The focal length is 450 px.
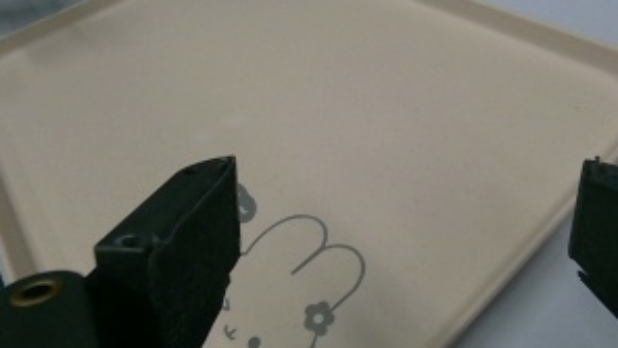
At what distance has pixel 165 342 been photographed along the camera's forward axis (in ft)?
0.231

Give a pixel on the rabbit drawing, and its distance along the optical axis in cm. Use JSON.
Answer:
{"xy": [284, 315], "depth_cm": 17.0}

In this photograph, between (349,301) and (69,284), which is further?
(349,301)

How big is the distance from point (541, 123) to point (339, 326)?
126 mm

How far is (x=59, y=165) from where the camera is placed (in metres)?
0.263

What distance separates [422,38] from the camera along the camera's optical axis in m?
0.258

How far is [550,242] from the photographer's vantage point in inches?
6.34

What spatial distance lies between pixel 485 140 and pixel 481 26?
0.092 meters

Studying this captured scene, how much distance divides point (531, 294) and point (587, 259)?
75 millimetres

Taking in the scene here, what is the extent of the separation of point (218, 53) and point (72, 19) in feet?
0.524

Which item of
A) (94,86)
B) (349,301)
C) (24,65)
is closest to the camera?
(349,301)

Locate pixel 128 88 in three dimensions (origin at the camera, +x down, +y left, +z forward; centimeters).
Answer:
(-5.5, 11.4, 30.0)

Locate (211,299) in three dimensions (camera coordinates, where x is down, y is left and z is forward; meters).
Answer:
(0.022, 0.017, 0.086)

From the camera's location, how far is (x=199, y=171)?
9.1 cm

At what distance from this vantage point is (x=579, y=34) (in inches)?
8.39

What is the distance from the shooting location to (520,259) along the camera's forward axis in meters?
0.150

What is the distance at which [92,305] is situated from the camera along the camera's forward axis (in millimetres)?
65

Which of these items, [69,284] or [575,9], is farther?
[575,9]
